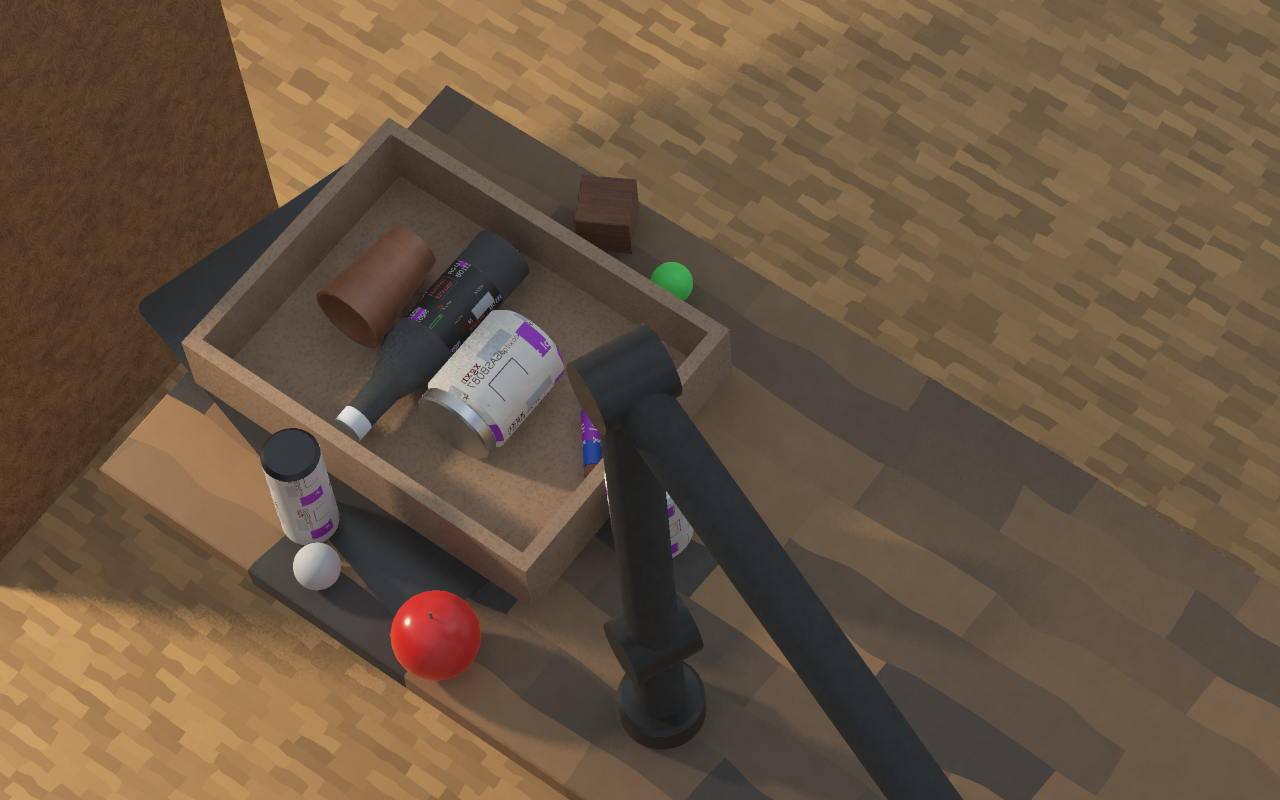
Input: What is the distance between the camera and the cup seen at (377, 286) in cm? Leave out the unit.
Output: 312
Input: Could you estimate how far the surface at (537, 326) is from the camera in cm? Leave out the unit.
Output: 307
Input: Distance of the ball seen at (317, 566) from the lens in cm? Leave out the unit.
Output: 301
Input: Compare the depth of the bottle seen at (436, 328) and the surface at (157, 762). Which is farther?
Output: surface at (157, 762)
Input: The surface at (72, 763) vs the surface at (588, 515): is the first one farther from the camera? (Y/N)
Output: Y
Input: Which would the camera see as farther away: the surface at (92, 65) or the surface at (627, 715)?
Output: surface at (92, 65)
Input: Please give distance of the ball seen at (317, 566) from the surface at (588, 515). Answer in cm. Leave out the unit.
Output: 24
